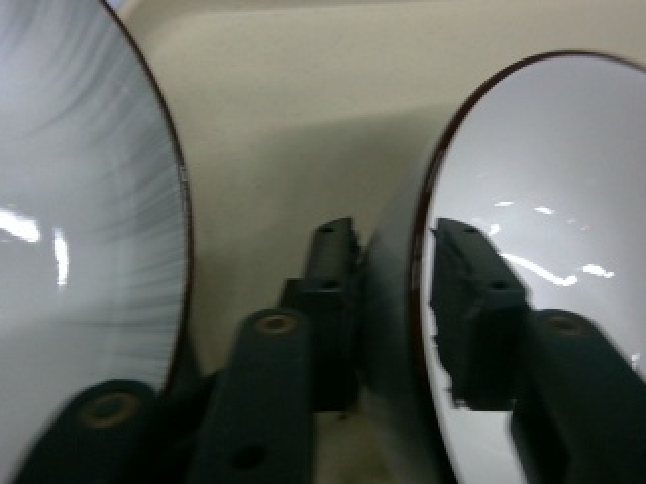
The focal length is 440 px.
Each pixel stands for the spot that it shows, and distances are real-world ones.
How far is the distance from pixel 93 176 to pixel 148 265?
0.090 feet

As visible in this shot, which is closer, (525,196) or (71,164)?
(71,164)

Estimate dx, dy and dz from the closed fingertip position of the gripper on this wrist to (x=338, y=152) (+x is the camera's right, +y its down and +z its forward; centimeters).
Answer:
(-1.3, -3.5, 2.3)

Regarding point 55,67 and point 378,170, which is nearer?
point 55,67

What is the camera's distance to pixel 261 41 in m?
0.136

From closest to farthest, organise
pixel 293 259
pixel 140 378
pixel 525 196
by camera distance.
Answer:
pixel 140 378 → pixel 293 259 → pixel 525 196

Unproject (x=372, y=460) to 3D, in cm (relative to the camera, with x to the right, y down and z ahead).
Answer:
(1.3, 5.8, 11.6)

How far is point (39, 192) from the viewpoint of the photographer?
0.347ft

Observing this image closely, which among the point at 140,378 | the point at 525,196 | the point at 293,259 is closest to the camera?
the point at 140,378

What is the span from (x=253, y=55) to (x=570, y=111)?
0.096m

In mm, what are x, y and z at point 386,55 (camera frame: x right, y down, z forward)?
(22, -65, 150)

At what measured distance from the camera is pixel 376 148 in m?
0.140

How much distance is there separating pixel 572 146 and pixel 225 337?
122 millimetres

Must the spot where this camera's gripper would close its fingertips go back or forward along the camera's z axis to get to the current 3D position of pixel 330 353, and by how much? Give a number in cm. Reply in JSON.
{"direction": "back", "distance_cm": 4.0}

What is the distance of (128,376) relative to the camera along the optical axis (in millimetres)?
89

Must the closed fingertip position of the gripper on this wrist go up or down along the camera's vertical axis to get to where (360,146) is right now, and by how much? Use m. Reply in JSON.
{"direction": "up", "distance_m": 0.038}

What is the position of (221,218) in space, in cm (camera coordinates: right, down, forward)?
(-2.7, -0.6, 12.1)

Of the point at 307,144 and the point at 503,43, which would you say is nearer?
the point at 307,144

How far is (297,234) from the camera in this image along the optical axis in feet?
0.414

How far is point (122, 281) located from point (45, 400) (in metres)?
0.029

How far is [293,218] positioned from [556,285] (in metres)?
0.104

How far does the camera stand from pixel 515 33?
174mm

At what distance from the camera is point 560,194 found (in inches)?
6.01

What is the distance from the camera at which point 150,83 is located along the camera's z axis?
3.79 inches

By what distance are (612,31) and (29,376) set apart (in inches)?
10.12

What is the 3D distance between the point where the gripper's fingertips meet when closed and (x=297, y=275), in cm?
2.7

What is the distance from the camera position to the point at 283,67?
137 millimetres
